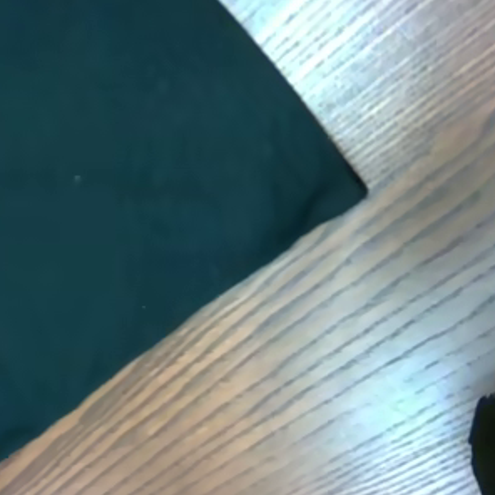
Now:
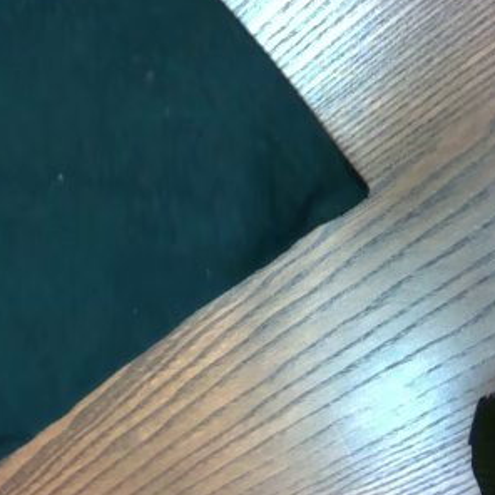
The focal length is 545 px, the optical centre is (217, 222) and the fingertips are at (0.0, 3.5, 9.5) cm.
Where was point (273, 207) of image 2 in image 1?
[276, 207]
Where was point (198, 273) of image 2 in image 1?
[204, 271]
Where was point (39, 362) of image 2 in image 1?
[51, 356]
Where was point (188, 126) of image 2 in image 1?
[196, 130]
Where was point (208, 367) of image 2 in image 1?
[213, 362]
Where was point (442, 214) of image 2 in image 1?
[437, 215]
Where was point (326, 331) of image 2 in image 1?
[327, 328]
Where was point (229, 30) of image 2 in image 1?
[237, 40]
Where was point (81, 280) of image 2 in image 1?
[93, 277]
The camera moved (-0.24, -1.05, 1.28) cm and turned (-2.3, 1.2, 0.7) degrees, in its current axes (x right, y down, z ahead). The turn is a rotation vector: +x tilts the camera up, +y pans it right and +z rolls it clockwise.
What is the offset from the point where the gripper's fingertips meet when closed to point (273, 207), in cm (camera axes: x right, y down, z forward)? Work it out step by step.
Same point in image 1: (276, 207)
Lens distortion: small
Corrected for the turn = (276, 207) rotated by (2.3, -1.2, -0.7) degrees = (264, 184)
Shift in y = 184 - 207 = -23 px
Pixels from centre = 184 - 222 = -38 px
Depth = (focal length * move down - pixels from centre * move ahead) / shift = (545 * (-1.05) - (-38) * 1.28) / (-23) = (-572.25 - (-48.64)) / (-23) = -523.61 / (-23) = 22.8 cm
Right of the camera = (x - centre x) * depth / focal length = (273 - 217) * 22.8 / 545 = 2.3 cm
Down from the camera = (y - centre y) * depth / focal length = (207 - 222) * 22.8 / 545 = -0.6 cm
Offset = (right, down, depth) - fingertips = (2.3, -0.6, 22.8) - (0.0, 3.5, 9.5) = (2.3, -4.1, 13.3) cm
Is that point where the fingertips would close? no
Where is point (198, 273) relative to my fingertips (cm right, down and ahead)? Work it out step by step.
Same point in image 1: (204, 271)
Lens distortion: small
Corrected for the turn = (204, 271) rotated by (2.3, -1.2, -0.7) degrees = (193, 249)
Shift in y = 249 - 273 = -24 px
Pixels from centre = 249 - 222 = 27 px
Depth = (focal length * move down - pixels from centre * move ahead) / shift = (545 * (-1.05) - 27 * 1.28) / (-24) = (-572.25 - 34.56) / (-24) = -606.81 / (-24) = 25.3 cm
Right of the camera = (x - centre x) * depth / focal length = (198 - 217) * 25.3 / 545 = -0.9 cm
Down from the camera = (y - centre y) * depth / focal length = (273 - 222) * 25.3 / 545 = 2.4 cm
Offset = (right, down, depth) - fingertips = (-0.9, 2.4, 25.3) - (0.0, 3.5, 9.5) = (-0.9, -1.1, 15.8) cm
Is that point where the fingertips would close? no
